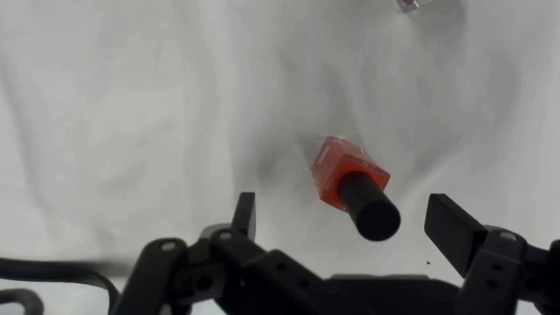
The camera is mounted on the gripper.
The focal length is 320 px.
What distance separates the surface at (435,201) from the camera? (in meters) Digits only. 0.152
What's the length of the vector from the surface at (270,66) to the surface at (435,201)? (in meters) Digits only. 0.112
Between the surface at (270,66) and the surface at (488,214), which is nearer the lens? surface at (270,66)
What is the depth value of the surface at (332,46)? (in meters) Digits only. 0.181
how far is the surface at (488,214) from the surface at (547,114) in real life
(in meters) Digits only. 0.070
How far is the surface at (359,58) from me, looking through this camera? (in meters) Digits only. 0.183
